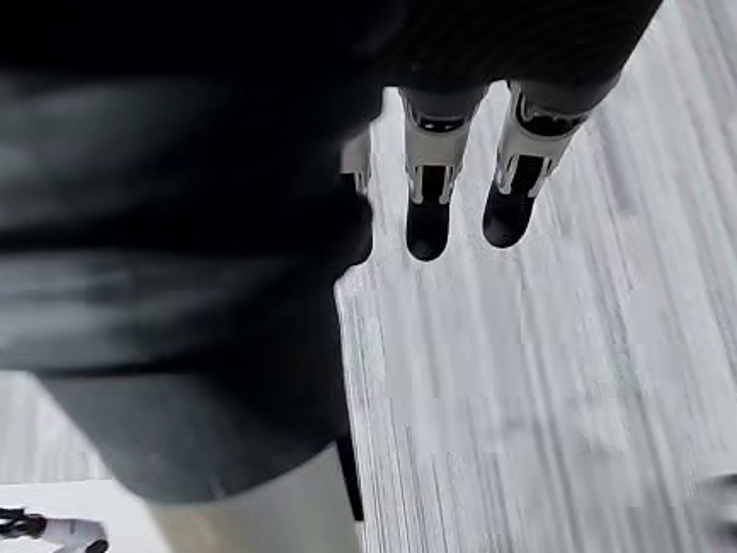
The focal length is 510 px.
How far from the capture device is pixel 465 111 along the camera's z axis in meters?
0.129

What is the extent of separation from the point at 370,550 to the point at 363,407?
0.705 feet

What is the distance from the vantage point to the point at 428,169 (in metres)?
0.157

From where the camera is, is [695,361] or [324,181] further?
[695,361]

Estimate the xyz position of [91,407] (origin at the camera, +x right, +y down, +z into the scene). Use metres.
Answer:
(-0.034, 0.016, 0.062)

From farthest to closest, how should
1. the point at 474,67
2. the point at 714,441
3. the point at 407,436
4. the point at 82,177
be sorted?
the point at 407,436, the point at 714,441, the point at 474,67, the point at 82,177

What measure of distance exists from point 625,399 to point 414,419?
0.298 metres

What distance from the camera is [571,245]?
0.626 metres

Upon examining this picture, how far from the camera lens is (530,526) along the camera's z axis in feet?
1.861

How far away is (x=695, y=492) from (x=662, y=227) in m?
0.283

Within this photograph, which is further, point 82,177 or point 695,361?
point 695,361

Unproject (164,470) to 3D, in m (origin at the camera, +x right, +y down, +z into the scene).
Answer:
(-0.026, 0.025, 0.065)

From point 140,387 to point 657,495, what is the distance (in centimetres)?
57.5

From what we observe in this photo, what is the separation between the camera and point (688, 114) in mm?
570

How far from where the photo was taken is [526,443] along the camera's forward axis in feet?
1.962

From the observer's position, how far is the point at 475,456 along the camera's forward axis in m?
0.641

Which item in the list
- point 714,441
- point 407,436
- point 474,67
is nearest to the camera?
point 474,67

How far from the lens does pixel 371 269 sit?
85.5cm

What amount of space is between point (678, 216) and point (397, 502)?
1.710 ft

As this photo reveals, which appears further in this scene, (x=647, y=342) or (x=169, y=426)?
(x=647, y=342)

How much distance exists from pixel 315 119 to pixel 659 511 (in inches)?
22.83

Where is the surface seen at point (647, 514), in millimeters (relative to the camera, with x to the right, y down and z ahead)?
(290, 246, 487)

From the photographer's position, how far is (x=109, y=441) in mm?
64
